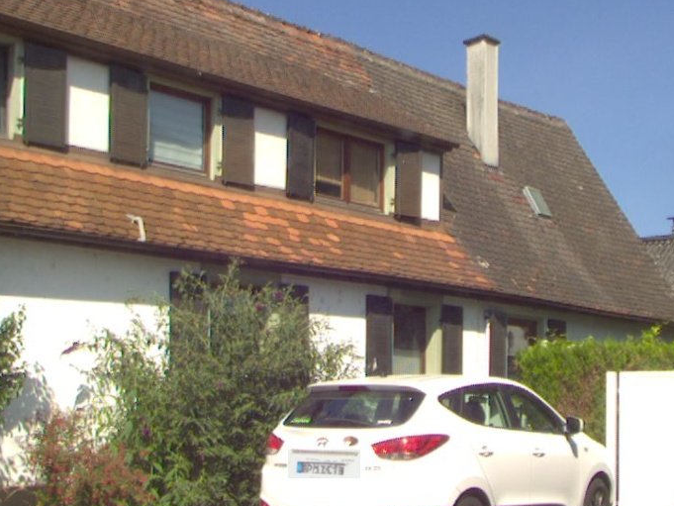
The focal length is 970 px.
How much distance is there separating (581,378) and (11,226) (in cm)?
700

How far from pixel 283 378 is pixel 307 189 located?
3914 millimetres

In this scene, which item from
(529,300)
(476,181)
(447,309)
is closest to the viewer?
(447,309)

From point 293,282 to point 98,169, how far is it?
2.82m

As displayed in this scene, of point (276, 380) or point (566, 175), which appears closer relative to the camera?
point (276, 380)

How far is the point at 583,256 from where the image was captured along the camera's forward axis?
18.6 meters

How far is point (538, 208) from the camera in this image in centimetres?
1866

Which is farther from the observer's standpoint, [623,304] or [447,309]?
[623,304]

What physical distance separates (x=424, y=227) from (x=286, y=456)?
800cm

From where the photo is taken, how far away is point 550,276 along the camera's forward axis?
1710cm

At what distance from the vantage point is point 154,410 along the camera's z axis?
9.68m

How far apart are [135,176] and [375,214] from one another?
4.24 metres

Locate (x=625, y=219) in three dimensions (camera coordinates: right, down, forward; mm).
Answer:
(6186, -671, 21328)

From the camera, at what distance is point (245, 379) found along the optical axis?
32.6ft

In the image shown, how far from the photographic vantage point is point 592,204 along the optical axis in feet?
68.7

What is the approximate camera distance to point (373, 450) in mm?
7460

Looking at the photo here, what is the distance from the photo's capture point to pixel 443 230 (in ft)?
51.9

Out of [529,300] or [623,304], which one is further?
[623,304]

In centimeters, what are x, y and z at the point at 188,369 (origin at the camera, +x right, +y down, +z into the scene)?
(-168, 127, 1089)

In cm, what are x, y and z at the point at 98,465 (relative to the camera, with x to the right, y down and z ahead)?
(-226, 193, 899)

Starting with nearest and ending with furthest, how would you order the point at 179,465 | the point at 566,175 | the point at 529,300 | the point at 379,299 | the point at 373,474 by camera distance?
the point at 373,474 → the point at 179,465 → the point at 379,299 → the point at 529,300 → the point at 566,175

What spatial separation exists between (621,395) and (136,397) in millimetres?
6148

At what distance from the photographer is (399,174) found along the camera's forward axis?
15.2 metres
